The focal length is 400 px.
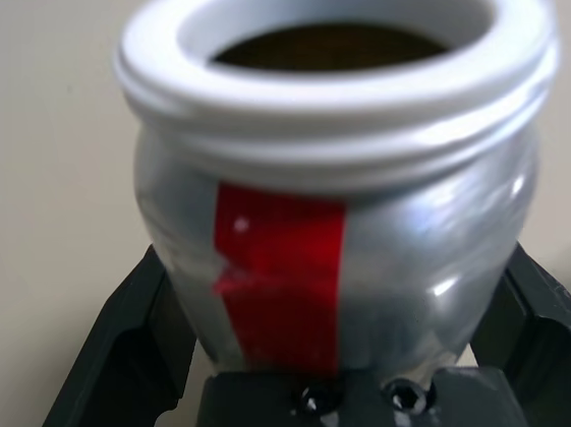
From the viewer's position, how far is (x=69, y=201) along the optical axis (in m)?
0.18

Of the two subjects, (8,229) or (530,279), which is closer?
(530,279)

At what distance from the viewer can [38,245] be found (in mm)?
164

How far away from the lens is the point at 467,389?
0.06 metres

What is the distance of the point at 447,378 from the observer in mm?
61

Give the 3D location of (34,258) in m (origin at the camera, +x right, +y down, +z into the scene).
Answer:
(-0.099, 0.018, 0.160)

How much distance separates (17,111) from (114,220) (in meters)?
0.12

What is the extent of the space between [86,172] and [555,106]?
0.23m

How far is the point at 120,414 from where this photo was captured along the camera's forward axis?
7.2 centimetres

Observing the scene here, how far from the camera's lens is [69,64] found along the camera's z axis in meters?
0.27

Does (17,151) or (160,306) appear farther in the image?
(17,151)

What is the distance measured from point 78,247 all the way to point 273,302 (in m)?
0.12

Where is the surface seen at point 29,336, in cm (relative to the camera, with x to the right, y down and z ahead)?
(-8.7, 4.2, 13.7)

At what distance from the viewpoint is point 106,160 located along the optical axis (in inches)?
7.76

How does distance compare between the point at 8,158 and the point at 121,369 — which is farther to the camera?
the point at 8,158

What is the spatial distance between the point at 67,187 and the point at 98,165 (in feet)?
0.06

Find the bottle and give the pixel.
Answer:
[336, 170]

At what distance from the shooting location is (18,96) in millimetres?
246
